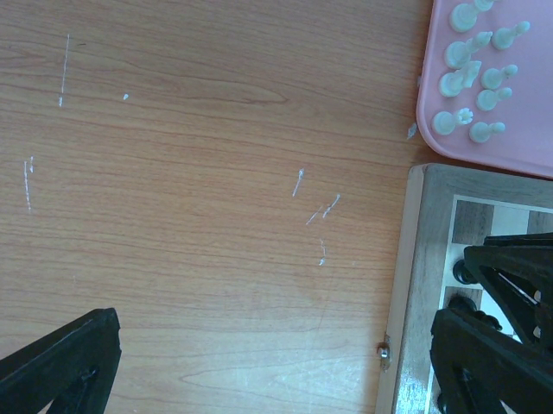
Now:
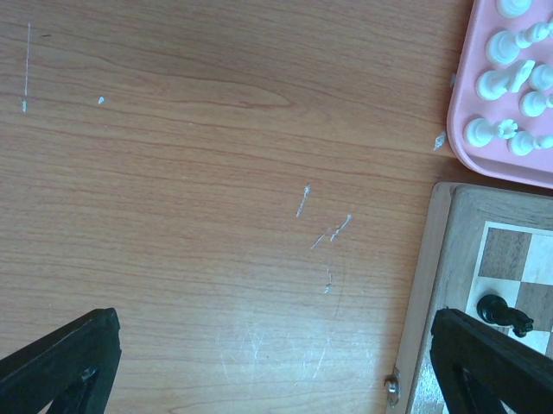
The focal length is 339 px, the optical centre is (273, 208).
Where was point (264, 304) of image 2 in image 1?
[266, 275]
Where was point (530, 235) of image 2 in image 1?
[492, 206]
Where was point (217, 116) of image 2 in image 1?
[223, 110]
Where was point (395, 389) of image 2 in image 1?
[387, 354]
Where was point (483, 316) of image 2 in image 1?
[459, 278]
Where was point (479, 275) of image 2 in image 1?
[453, 242]
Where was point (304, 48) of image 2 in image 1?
[295, 55]
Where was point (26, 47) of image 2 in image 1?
[65, 54]
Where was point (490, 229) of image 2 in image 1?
[458, 201]
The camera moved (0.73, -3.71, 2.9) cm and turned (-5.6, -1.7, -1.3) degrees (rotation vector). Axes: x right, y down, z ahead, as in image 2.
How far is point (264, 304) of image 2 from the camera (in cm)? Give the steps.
Same point in image 1: (266, 275)
Lens distortion: small
With the camera's turn undone = (266, 275) rotated by (5.6, 1.7, 1.3) degrees = (275, 241)
Shift in y = 241 - 304 = -63 px
Pixels from centre = 241 - 208 = 33 px
Depth = (focal length × move down - pixels from centre × move ahead) / shift = (339 × (-3.71) - 33 × 2.9) / (-63) = (-1257.69 - 95.7) / (-63) = -1353.39 / (-63) = 21.5 cm
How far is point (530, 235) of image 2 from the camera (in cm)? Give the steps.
Same point in image 1: (492, 206)
Lens distortion: small
With the camera's turn undone = (492, 206) rotated by (5.6, 1.7, 1.3) degrees = (508, 178)
Shift in y = 178 - 235 = -57 px
Pixels from centre = 178 - 208 = -30 px
Depth = (focal length × move down - pixels from centre × move ahead) / shift = (339 × (-3.71) - (-30) × 2.9) / (-57) = (-1257.69 - (-87)) / (-57) = -1170.69 / (-57) = 20.5 cm
